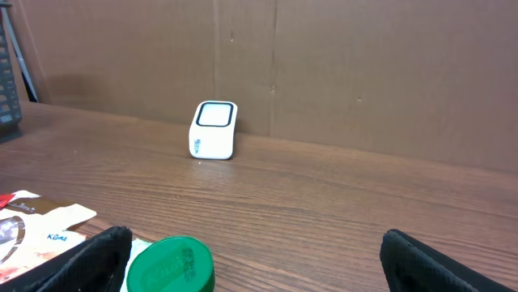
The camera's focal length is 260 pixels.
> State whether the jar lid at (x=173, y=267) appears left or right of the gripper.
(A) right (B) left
B
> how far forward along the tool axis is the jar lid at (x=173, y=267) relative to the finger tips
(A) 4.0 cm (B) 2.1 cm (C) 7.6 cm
C
